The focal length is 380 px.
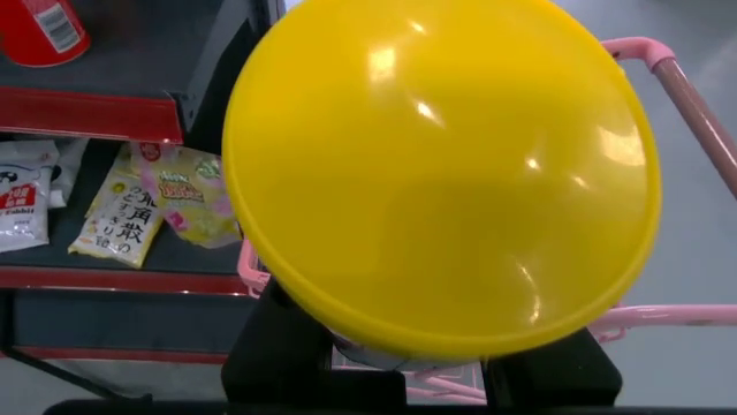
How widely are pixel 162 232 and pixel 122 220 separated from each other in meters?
0.070

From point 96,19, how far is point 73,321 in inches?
35.51

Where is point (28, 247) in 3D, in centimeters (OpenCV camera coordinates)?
(-59.5, 7.0, 66.6)

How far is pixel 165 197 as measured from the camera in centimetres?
63.1

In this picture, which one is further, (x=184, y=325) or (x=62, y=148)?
(x=184, y=325)

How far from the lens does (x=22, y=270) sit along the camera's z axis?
25.91 inches

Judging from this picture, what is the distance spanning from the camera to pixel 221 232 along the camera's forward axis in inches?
26.68

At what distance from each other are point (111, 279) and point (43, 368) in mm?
517

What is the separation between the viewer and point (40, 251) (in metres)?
0.671

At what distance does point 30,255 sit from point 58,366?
485 mm

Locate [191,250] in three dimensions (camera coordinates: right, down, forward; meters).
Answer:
(-0.323, 0.080, 0.701)

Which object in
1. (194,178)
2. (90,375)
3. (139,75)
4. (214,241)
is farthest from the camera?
(90,375)

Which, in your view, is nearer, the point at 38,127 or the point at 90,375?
the point at 38,127

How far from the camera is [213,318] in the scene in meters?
1.007

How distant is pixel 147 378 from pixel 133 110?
3.022ft

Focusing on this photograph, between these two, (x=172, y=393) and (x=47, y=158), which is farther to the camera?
(x=172, y=393)

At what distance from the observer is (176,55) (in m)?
0.369

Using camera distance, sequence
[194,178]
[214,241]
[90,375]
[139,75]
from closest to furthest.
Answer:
[139,75]
[194,178]
[214,241]
[90,375]

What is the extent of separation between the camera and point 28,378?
3.140 feet

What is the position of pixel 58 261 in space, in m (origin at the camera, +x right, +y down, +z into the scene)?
(-0.542, 0.094, 0.665)

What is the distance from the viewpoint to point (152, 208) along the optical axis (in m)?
0.715

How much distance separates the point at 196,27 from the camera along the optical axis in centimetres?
40.0

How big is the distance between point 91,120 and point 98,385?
3.090 ft
